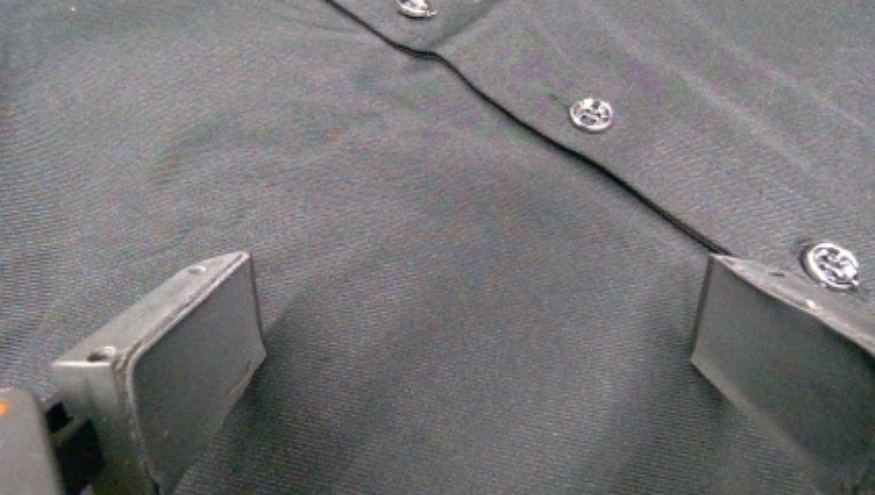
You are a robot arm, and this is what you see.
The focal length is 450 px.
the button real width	0.011 m
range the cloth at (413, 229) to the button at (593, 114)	0.059 m
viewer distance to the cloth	0.106 m
